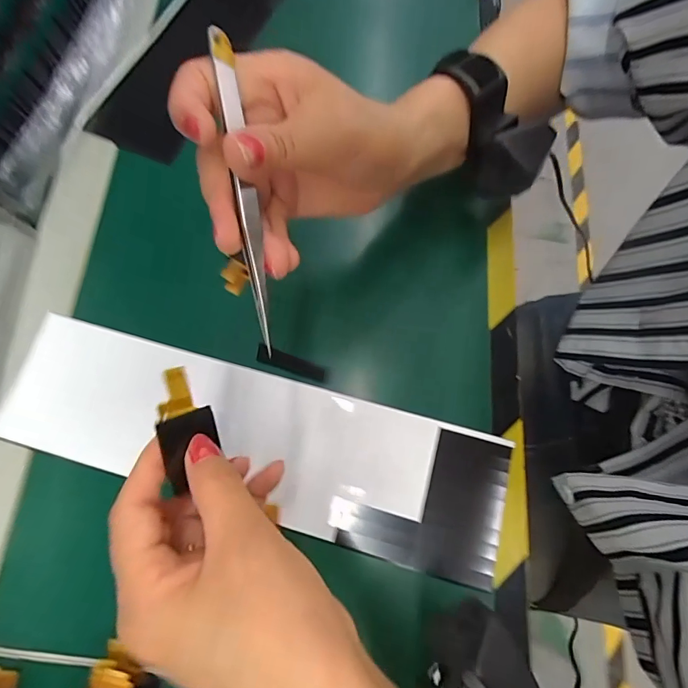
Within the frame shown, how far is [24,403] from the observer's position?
279 mm

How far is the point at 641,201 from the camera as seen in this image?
983 millimetres

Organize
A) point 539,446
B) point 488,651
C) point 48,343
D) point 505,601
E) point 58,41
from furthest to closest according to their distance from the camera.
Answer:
point 539,446 → point 58,41 → point 48,343 → point 505,601 → point 488,651

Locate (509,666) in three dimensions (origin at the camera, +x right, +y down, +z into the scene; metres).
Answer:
(0.066, 0.129, 0.170)

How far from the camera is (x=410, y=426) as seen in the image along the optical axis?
0.870 feet

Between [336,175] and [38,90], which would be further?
[38,90]

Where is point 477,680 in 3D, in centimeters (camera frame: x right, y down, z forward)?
(5.0, 12.6, 15.9)

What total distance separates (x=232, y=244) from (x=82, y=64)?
11.20 inches

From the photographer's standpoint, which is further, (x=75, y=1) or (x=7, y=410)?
(x=75, y=1)

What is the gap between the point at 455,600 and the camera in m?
0.225

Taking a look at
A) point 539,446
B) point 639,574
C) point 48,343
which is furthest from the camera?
point 539,446

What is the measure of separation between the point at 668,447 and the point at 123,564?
1.114 ft

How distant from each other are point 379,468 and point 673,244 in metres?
0.228

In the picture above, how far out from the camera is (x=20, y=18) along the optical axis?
336 mm

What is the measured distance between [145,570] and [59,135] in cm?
33.6

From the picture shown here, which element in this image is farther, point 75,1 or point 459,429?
point 75,1

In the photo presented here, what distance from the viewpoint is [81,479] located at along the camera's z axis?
263 millimetres

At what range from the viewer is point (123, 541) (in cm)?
15.2

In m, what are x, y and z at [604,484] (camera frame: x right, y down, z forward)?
(0.166, 0.090, 0.272)

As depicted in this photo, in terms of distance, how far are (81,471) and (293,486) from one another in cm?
13.1

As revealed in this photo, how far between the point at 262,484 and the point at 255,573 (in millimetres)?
56

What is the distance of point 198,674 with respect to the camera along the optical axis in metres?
0.136

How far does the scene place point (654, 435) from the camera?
1.044 ft
